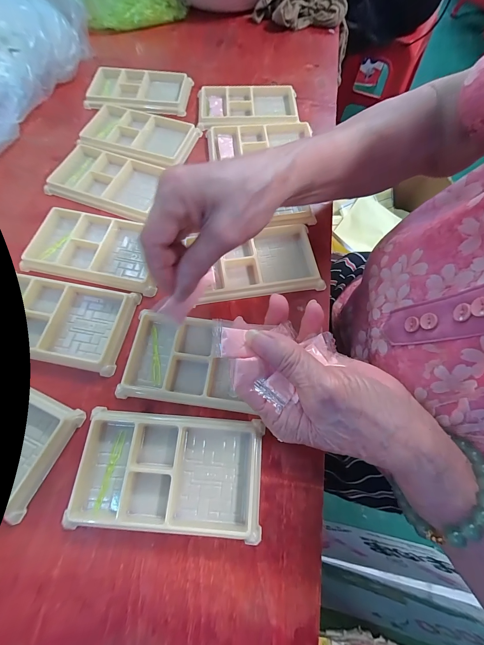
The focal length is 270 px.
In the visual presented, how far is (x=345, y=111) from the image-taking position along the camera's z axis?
4.416 ft

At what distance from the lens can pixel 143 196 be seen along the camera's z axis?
0.308 m

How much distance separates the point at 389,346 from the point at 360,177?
0.158m

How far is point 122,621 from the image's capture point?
172 millimetres

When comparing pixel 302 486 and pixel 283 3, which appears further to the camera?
pixel 283 3

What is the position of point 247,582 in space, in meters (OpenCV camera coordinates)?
(0.004, 0.175, 0.180)

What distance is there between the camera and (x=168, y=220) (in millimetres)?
171

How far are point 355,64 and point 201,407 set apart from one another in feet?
5.344

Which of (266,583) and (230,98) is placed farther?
(230,98)

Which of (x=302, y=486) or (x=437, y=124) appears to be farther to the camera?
(x=437, y=124)

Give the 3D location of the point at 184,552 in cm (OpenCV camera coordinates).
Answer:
(-4.0, 16.0, 18.6)

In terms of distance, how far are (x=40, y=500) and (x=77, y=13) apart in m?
0.602

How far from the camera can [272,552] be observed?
0.186 metres

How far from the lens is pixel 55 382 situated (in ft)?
0.740

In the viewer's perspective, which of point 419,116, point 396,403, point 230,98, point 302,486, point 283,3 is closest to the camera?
point 396,403

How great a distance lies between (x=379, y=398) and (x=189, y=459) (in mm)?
147

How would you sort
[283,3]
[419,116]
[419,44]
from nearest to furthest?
1. [419,116]
2. [283,3]
3. [419,44]

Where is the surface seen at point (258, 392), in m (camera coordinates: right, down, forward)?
(0.010, 0.044, 0.167)

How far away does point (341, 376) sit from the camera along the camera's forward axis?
14.8 centimetres

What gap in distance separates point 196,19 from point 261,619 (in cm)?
77.9

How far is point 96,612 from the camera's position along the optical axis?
0.568ft

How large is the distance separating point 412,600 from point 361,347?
16.97 inches

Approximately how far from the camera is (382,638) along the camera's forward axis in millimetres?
260
